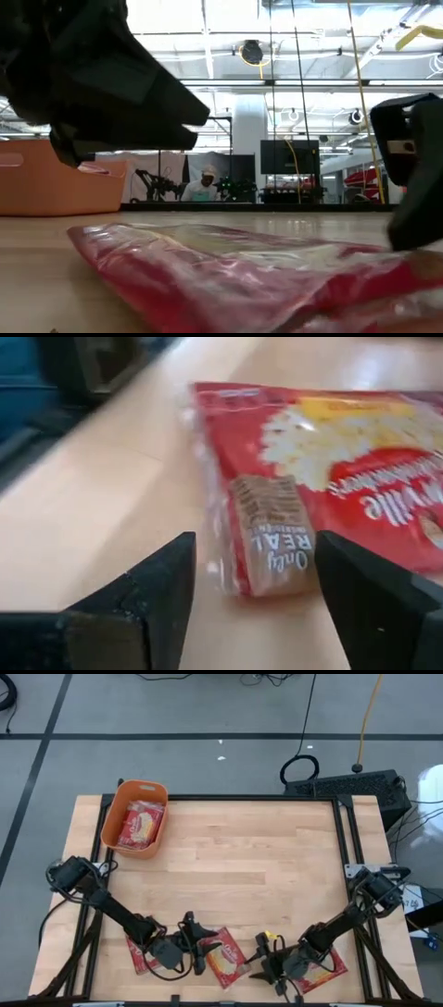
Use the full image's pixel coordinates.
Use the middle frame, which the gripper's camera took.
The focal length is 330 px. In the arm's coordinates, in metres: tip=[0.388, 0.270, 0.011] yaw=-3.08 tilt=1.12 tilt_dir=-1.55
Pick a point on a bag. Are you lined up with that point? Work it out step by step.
Bag: at (356, 485)
Where the gripper would land if lowered vertically: (255, 543)
Error right in the picture ≈ 0.040 m
Error up in the picture ≈ 0.027 m
Picture right, in the arm's axes = (cos(yaw), sin(yaw)) = (cos(-3.08), sin(-3.08)) = (-0.998, -0.062)
Picture up, in the arm's axes = (-sin(yaw), cos(yaw)) = (0.062, -0.998)
Move = error right * picture right + error up * picture up = 0.040 * (-0.998, -0.062) + 0.027 * (0.062, -0.998) = (-0.038, -0.029) m
Goal = tip + move = (0.388, 0.270) + (-0.038, -0.029) = (0.350, 0.241) m
Distance to move = sqrt((-0.038)^2 + (-0.029)^2) = 0.048 m
Lined up (within 0.02 m)? 0.048 >= 0.02, so no
